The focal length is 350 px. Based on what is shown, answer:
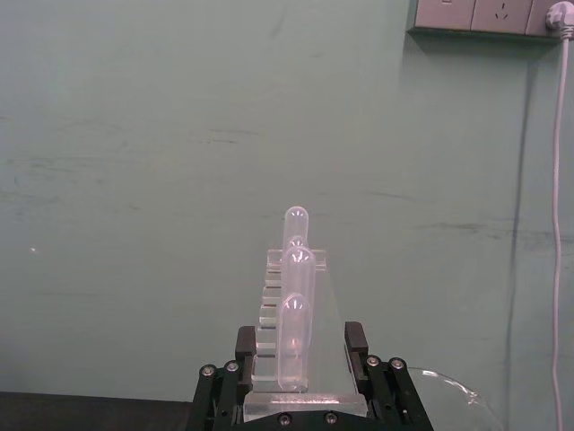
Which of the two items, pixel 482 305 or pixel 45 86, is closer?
pixel 45 86

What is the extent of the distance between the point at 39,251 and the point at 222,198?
0.357 m

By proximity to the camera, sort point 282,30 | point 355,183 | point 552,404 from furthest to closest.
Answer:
1. point 552,404
2. point 355,183
3. point 282,30

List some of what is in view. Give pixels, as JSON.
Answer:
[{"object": "pipette rack", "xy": [296, 296]}]

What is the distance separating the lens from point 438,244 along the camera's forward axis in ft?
2.138

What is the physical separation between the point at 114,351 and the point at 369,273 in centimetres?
53.0

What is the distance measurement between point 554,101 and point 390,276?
0.407 metres

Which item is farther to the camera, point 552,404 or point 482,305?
point 552,404

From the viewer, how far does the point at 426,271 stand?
0.666m

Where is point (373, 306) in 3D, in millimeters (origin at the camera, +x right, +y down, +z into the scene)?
(171, 175, 684)

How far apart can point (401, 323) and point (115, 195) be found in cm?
58.9

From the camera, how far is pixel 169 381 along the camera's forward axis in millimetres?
730

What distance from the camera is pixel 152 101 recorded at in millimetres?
574

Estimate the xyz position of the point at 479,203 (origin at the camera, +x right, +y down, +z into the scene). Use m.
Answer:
(0.350, -0.023, 0.633)

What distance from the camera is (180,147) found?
23.41 inches

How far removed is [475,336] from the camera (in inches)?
27.96

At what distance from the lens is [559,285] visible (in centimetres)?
68.1

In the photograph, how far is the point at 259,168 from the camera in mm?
606
